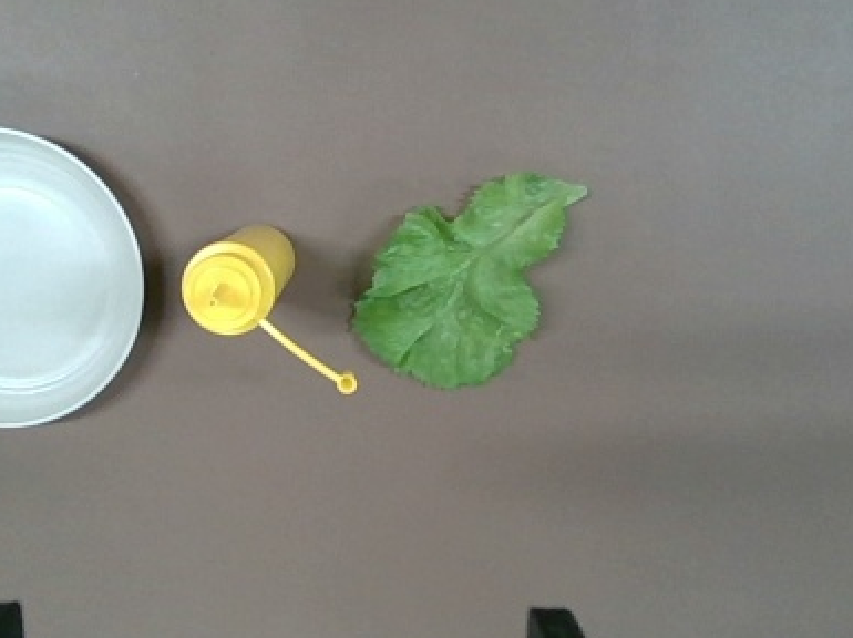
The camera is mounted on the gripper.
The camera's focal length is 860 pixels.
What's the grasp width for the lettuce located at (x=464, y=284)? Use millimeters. Approx. 103 mm.
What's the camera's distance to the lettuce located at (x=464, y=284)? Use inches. Approx. 22.3 in.
